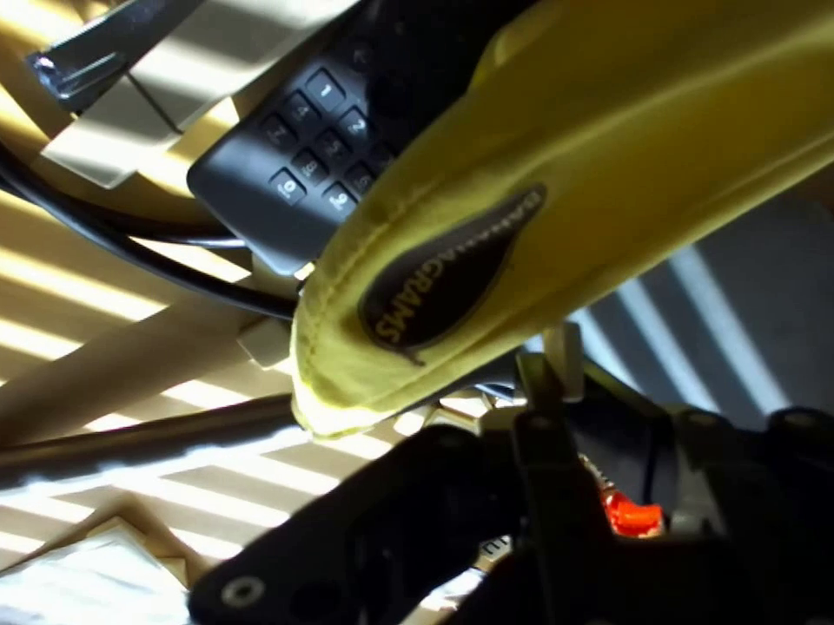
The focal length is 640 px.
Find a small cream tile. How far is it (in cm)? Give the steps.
Pixel: (565, 355)
Edge pixels: (559, 323), (570, 402)
Apparent size = √((570 - 559)² + (402 - 323)²) = 80 px
Actual size ≈ 2.0 cm
Distance from the camera = focal length · actual size / apparent size = 640 · 2.0 / 80 = 16.0 cm
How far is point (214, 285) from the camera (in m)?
0.225
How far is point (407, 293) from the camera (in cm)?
14.9
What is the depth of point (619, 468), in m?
0.132
